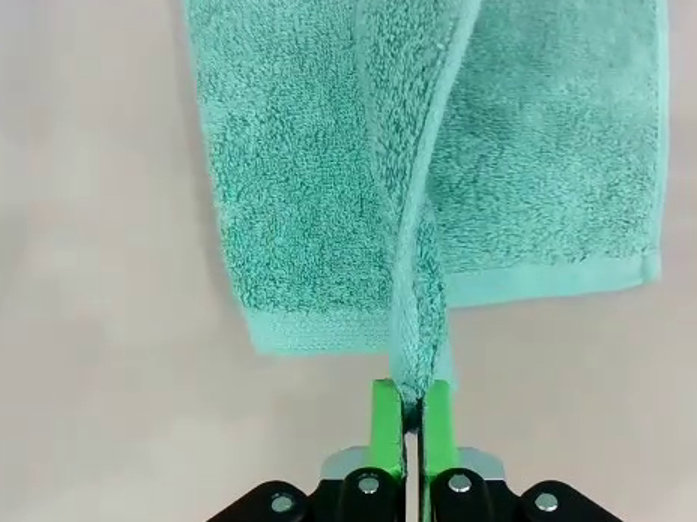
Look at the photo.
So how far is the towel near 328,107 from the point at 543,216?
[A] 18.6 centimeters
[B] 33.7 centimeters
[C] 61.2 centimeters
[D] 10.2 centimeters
[D] 10.2 centimeters
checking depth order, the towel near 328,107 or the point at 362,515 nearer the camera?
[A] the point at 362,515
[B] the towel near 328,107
[A] the point at 362,515
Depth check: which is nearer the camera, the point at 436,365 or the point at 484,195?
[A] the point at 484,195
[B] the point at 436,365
[B] the point at 436,365
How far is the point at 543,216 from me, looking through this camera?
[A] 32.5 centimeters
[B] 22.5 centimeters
[B] 22.5 centimeters
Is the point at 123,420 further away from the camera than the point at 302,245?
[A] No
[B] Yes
[B] Yes
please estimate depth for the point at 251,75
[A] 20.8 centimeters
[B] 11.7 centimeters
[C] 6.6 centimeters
[A] 20.8 centimeters
